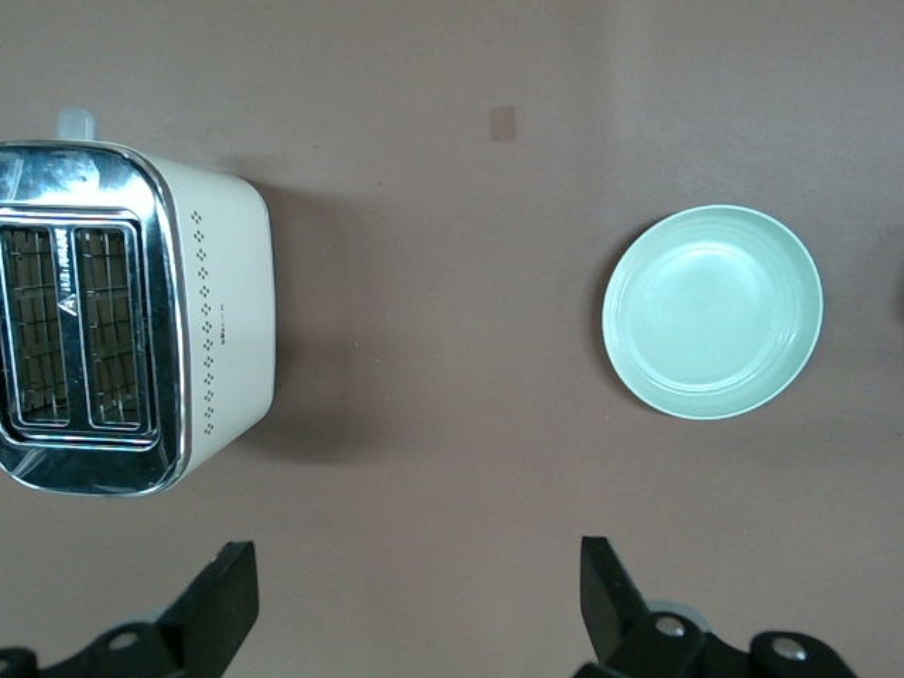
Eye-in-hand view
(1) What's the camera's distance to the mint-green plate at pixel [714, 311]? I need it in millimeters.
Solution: 515 millimeters
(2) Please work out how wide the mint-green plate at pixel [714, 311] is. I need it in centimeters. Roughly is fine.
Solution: 20 centimeters
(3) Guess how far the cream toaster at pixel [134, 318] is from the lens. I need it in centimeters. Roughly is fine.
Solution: 37 centimeters
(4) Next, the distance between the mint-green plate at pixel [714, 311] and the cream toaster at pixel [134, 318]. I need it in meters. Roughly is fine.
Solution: 0.48 meters
